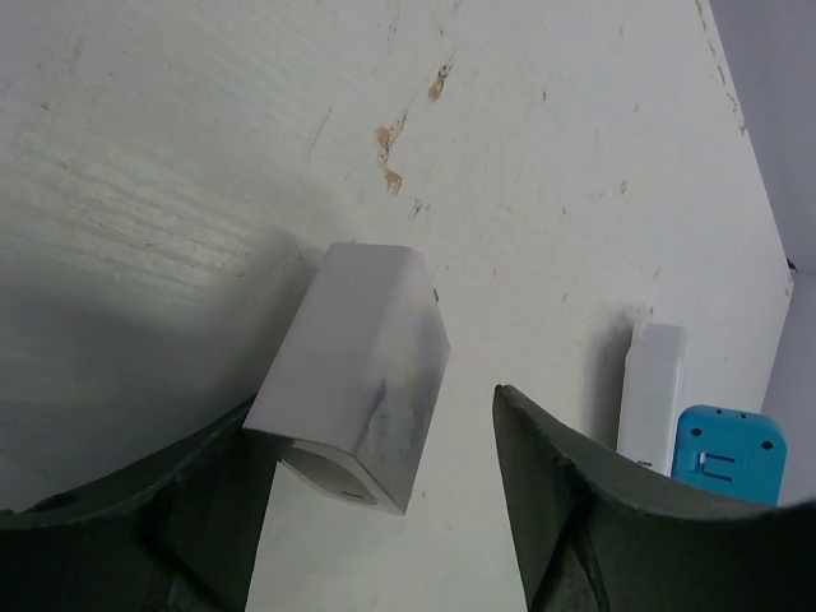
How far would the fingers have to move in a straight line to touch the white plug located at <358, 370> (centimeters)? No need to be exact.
4 centimetres
